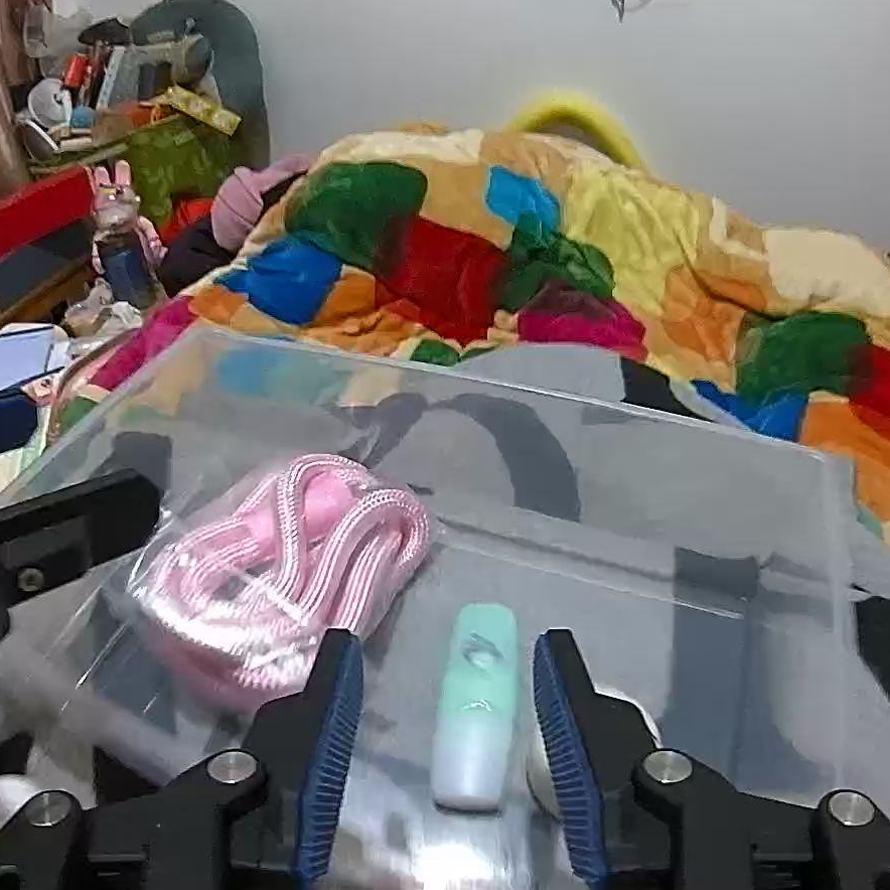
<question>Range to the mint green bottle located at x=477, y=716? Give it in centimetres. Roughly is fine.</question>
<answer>18 centimetres</answer>
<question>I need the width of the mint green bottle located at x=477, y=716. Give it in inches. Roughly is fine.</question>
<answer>1 inch</answer>
